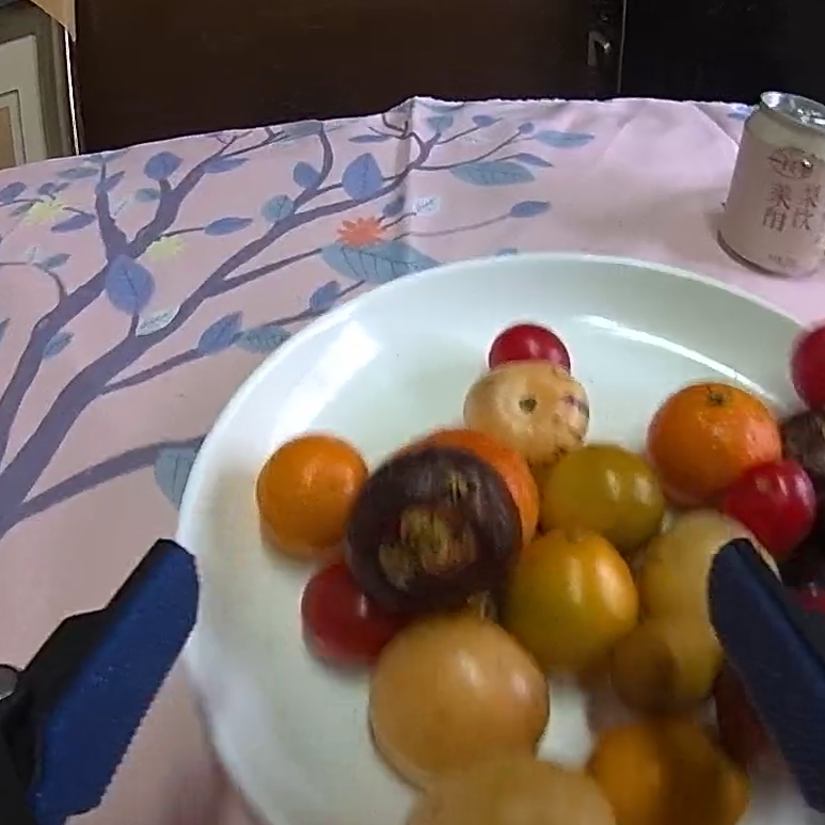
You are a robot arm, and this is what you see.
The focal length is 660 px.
The dark round fruit at (434, 525) — how wide is it in reality? Report lengths in cm.
Roughly 4.1 centimeters.
What distance separates the dark round fruit at (434, 525) from the camera? Report lengths in cm.
Approximately 14.3 centimeters.
Which sits further from the lens, the yellow-orange round fruit at (310, 482) or the white plate?
The farther one is the white plate.
